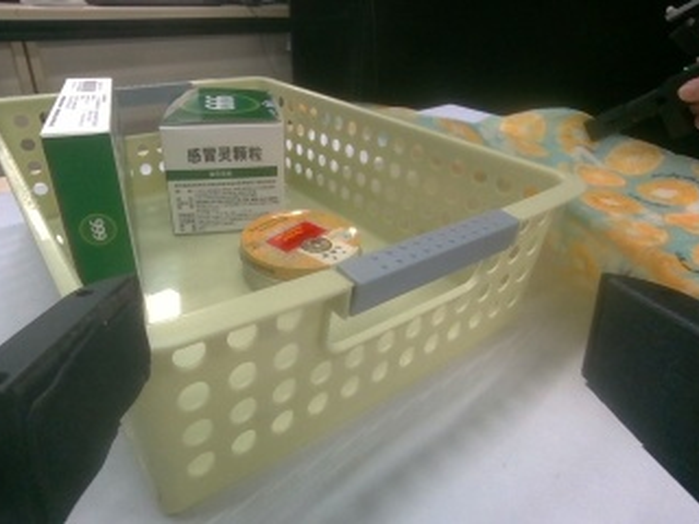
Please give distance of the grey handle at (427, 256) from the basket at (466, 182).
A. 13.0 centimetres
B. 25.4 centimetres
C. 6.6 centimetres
A
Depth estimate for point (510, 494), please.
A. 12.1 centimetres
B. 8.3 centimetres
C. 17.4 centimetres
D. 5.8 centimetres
C
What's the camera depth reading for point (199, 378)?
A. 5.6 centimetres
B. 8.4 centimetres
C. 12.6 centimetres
C
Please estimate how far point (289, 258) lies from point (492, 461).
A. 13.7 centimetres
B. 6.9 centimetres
A
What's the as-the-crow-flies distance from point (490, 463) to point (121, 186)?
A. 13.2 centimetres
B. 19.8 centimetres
B
